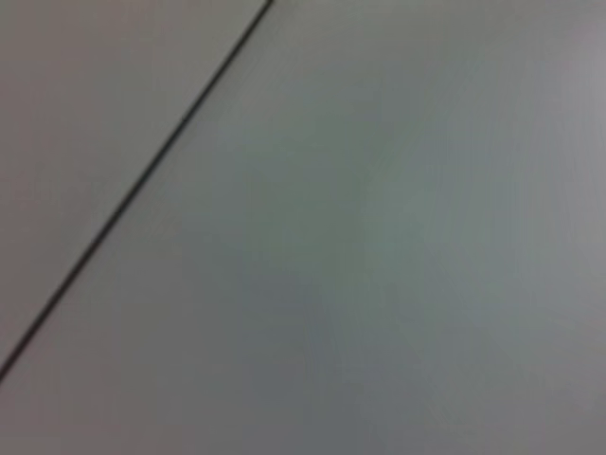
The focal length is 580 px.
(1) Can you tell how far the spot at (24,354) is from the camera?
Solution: 32.6 cm
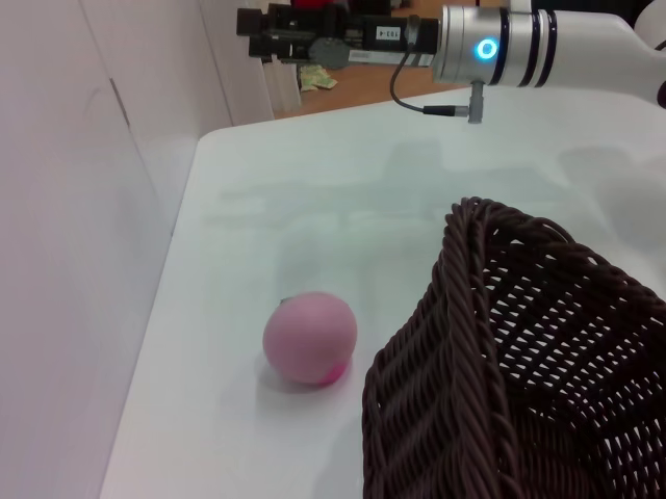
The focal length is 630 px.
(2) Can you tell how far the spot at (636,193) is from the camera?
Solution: 54.7 cm
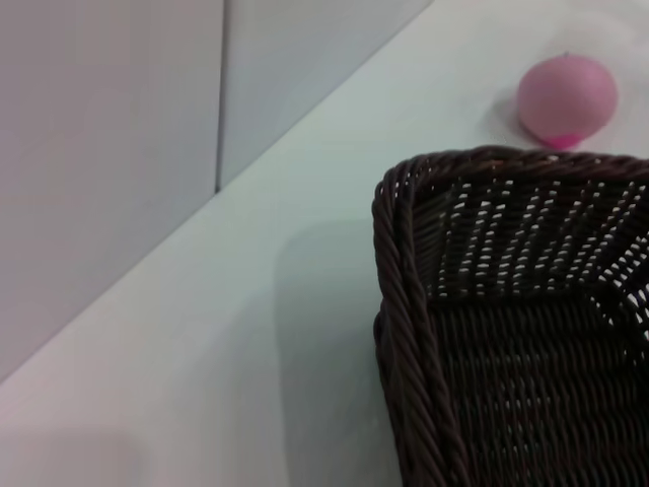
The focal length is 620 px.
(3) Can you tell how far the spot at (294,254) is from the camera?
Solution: 35.7 cm
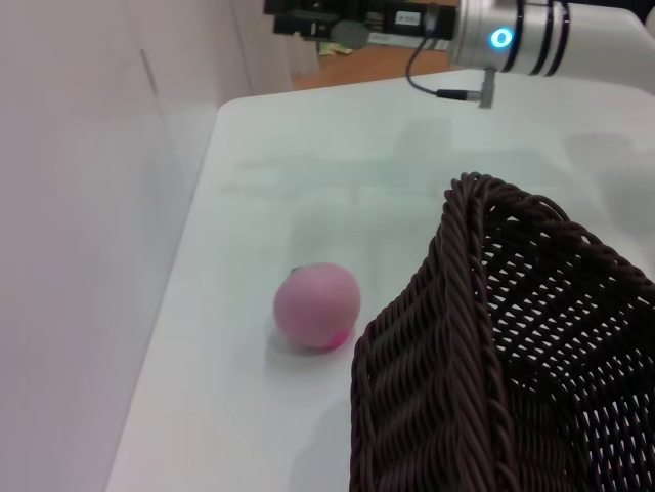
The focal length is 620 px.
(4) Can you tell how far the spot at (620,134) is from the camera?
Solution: 61.7 cm
